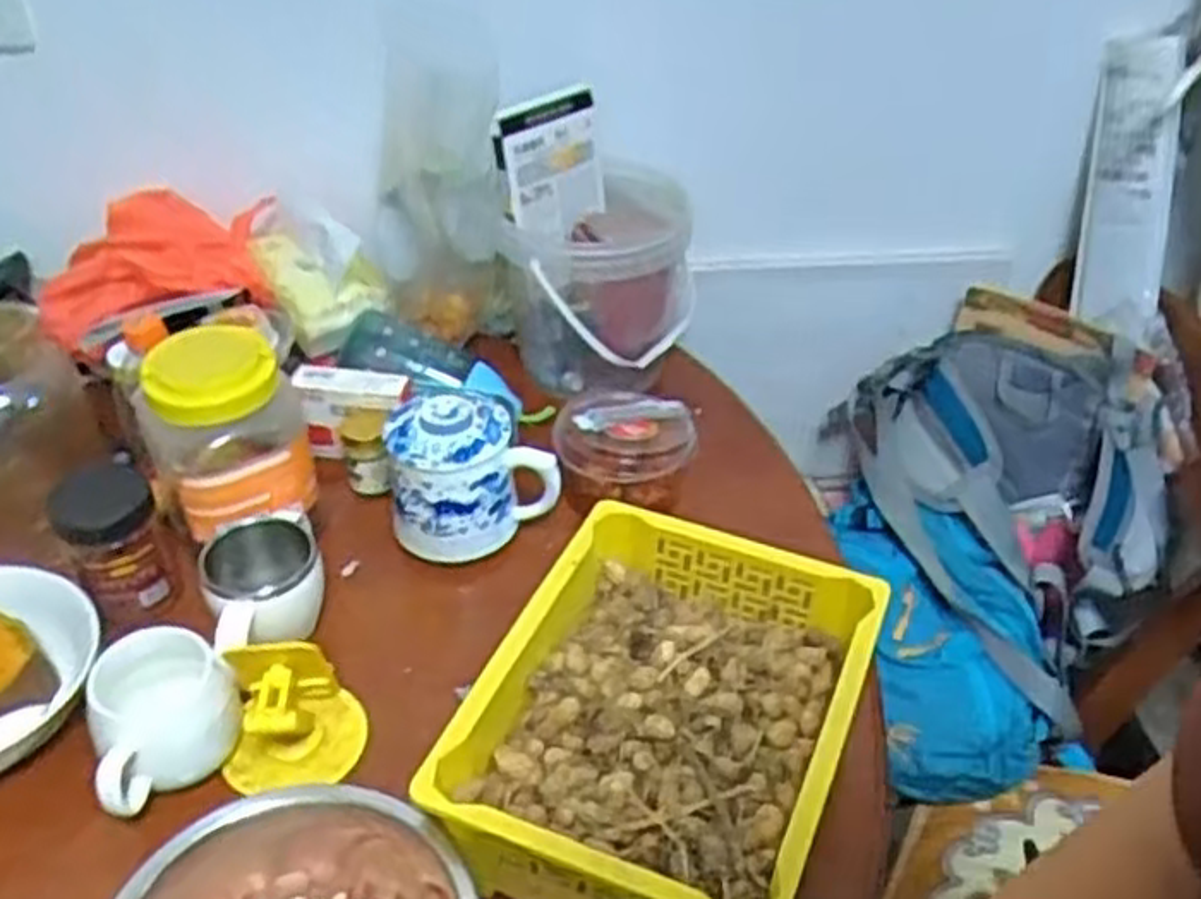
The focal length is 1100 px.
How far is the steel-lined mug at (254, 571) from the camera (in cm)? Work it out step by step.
Edge pixels: (263, 515), (262, 643)
True size: about 9.5 cm
Apparent size = sqrt((263 - 262)^2 + (643 - 515)^2) = 128 px
Depth = focal length * true size / apparent size = 1100 * 9.5 / 128 = 81.6 cm
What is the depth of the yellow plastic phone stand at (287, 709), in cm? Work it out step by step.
Edge pixels: (298, 641), (298, 786)
True size: about 9.7 cm
Apparent size = 786 - 641 = 145 px
Depth = focal length * true size / apparent size = 1100 * 9.7 / 145 = 73.6 cm
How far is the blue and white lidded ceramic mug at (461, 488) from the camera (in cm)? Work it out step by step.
Edge pixels: (390, 479), (562, 479)
True size: about 14.0 cm
Apparent size = 562 - 390 = 172 px
Depth = focal length * true size / apparent size = 1100 * 14.0 / 172 = 89.5 cm
